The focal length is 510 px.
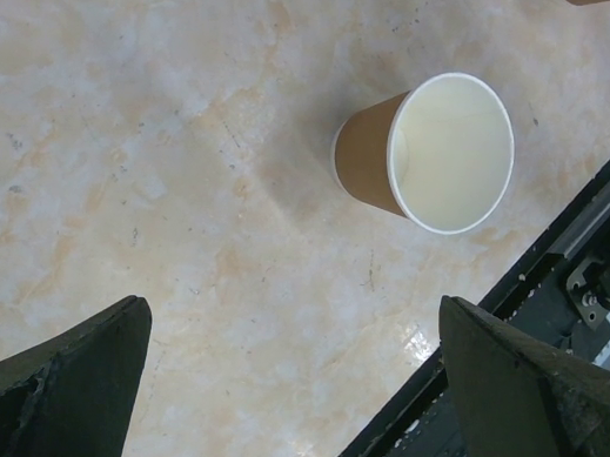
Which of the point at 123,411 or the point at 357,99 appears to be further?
the point at 357,99

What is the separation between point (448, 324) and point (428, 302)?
0.28 m

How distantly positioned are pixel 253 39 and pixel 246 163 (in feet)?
0.26

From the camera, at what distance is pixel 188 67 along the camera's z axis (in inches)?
12.09

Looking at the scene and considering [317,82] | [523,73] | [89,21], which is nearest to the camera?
[89,21]

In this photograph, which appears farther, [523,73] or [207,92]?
[523,73]

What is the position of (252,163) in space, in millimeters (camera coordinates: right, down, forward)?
(-35, -42, 331)

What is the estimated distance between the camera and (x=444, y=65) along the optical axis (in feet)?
1.27

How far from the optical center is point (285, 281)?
351mm

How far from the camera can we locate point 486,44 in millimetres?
401

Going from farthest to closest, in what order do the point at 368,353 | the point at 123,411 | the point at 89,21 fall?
1. the point at 368,353
2. the point at 89,21
3. the point at 123,411

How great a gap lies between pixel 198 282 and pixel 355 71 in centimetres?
18.0

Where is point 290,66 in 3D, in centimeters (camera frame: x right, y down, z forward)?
(-1.0, -10.6, 33.5)

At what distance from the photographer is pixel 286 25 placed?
0.33m

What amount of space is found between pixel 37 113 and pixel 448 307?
245 mm

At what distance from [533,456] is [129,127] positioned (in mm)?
271

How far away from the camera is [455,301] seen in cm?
14.0

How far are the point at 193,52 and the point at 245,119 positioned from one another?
0.165ft

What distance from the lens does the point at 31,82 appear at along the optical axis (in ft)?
0.89

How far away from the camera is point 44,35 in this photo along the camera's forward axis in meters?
0.27

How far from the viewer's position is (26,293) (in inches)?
11.13

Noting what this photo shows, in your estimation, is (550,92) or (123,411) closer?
(123,411)

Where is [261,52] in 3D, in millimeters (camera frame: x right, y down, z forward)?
(-28, -112, 325)
